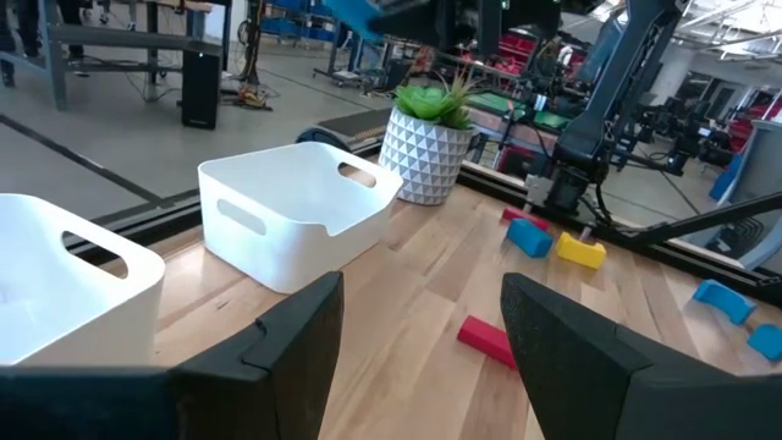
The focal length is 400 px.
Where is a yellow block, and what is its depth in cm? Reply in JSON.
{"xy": [584, 254], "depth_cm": 57.4}
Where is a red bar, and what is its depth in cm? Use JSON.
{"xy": [479, 335], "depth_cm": 35.8}
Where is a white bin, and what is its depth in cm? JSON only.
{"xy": [64, 336], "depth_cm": 17.7}
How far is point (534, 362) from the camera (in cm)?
8.9
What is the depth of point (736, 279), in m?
0.639
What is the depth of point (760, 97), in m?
3.221
